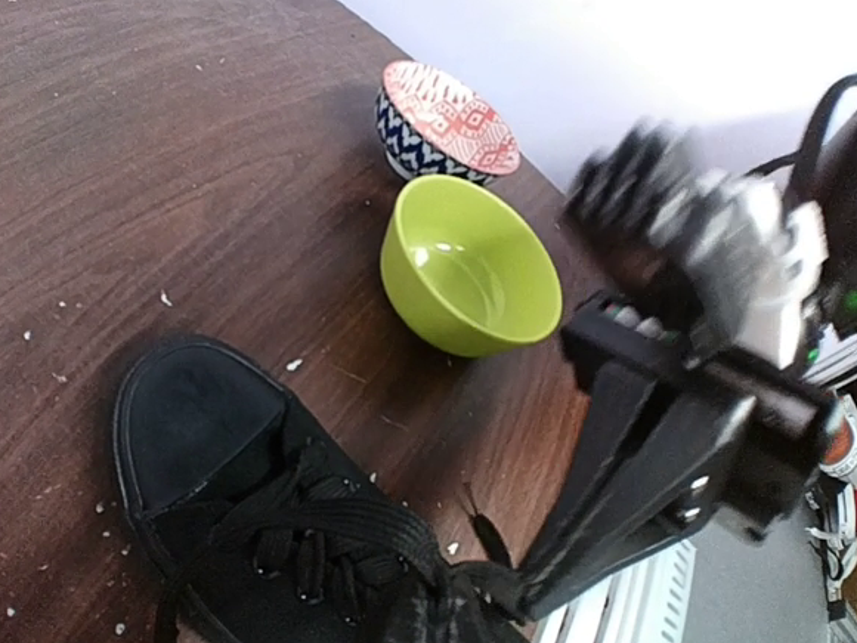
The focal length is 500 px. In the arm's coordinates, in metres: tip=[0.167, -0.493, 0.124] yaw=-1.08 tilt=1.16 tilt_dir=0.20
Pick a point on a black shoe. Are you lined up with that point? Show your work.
Black shoe: pixel (305, 575)
Spot straight below the gripper: (320, 615)
Error right in the image ≈ -0.007 m
Error up in the image ≈ 0.012 m
Image right, in the arm's axes = (cos(yaw), sin(yaw)) = (cos(-1.08), sin(-1.08)) = (0.471, -0.882)
Image up, in the arm's axes = (-sin(yaw), cos(yaw)) = (0.882, 0.471)
Move = error right · image right + error up · image up = -0.007 · (0.471, -0.882) + 0.012 · (0.882, 0.471) = (0.007, 0.012) m
New position = tip + move = (0.167, -0.493) + (0.007, 0.012) = (0.174, -0.481) m
Length of the move = √(0.007² + 0.012²) = 0.014 m
Lined up (within 0.02 m)? 0.014 < 0.02, so yes
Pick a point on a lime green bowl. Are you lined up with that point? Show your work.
Lime green bowl: pixel (469, 274)
Spot straight below the gripper: (320, 615)
Error right in the image ≈ 0.082 m
Error up in the image ≈ 0.209 m
Image right, in the arm's axes = (cos(yaw), sin(yaw)) = (cos(-1.08), sin(-1.08)) = (0.471, -0.882)
Image up, in the arm's axes = (-sin(yaw), cos(yaw)) = (0.882, 0.471)
Move = error right · image right + error up · image up = 0.082 · (0.471, -0.882) + 0.209 · (0.882, 0.471) = (0.223, 0.026) m
New position = tip + move = (0.167, -0.493) + (0.223, 0.026) = (0.390, -0.467) m
Length of the move = √(0.223² + 0.026²) = 0.225 m
Lined up (within 0.02 m)? 0.225 ≥ 0.02, so no
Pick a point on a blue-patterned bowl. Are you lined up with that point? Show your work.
Blue-patterned bowl: pixel (479, 148)
Spot straight below the gripper: (320, 615)
Error right in the image ≈ 0.082 m
Error up in the image ≈ 0.328 m
Image right, in the arm's axes = (cos(yaw), sin(yaw)) = (cos(-1.08), sin(-1.08)) = (0.471, -0.882)
Image up, in the arm's axes = (-sin(yaw), cos(yaw)) = (0.882, 0.471)
Move = error right · image right + error up · image up = 0.082 · (0.471, -0.882) + 0.328 · (0.882, 0.471) = (0.328, 0.082) m
New position = tip + move = (0.167, -0.493) + (0.328, 0.082) = (0.495, -0.411) m
Length of the move = √(0.328² + 0.082²) = 0.338 m
Lined up (within 0.02 m)? 0.338 ≥ 0.02, so no
